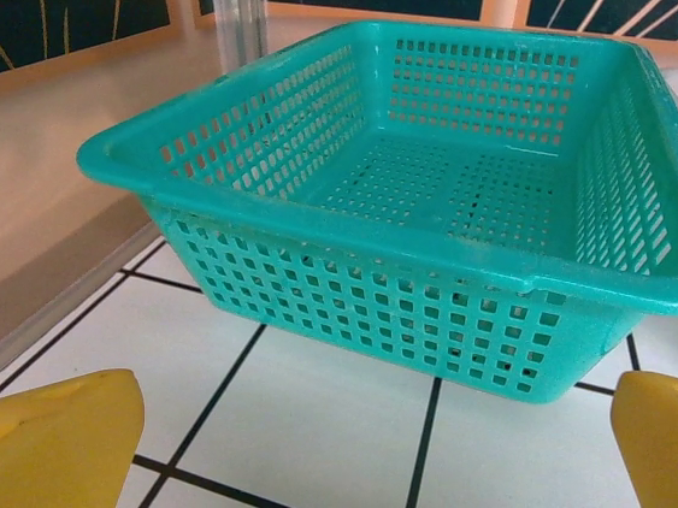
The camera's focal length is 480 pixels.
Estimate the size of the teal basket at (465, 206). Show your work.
Physical span ≈ 27.0 cm
Opposite edges: (230, 310), (674, 106)
Apparent span = sqrt((674 - 230)^2 + (310 - 106)^2) = 489 px
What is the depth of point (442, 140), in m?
0.463
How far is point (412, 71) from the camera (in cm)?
45.8
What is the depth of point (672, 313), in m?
0.131
